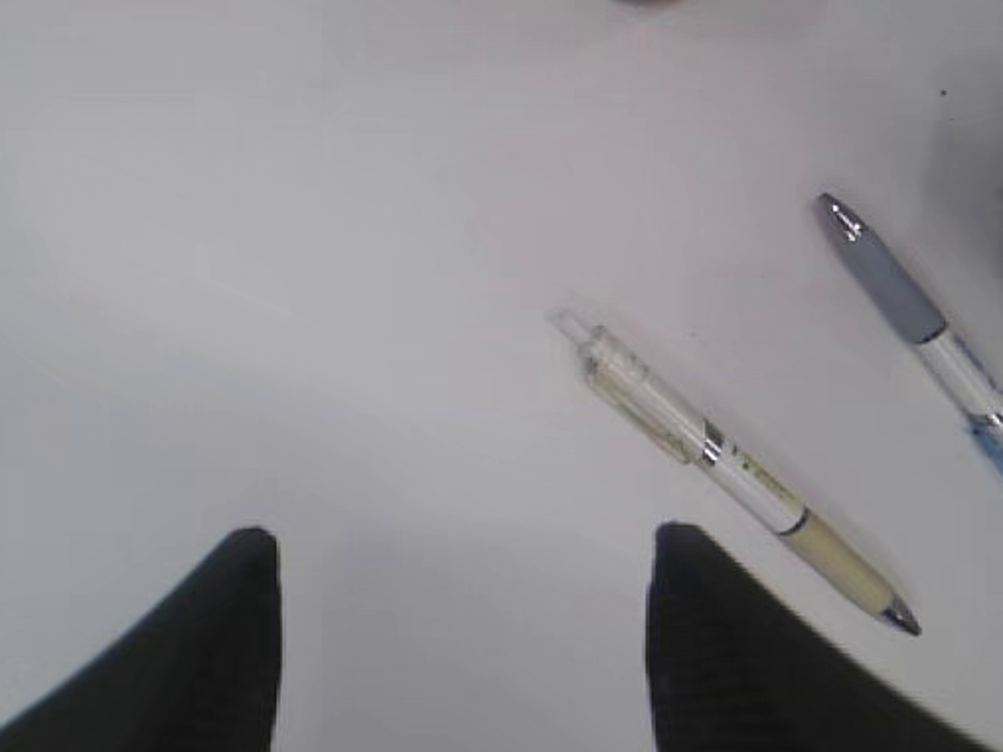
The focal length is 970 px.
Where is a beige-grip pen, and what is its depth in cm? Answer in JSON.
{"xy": [617, 374], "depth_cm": 28.9}
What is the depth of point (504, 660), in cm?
29.0
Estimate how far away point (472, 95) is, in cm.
29.3
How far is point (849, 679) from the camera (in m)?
0.083
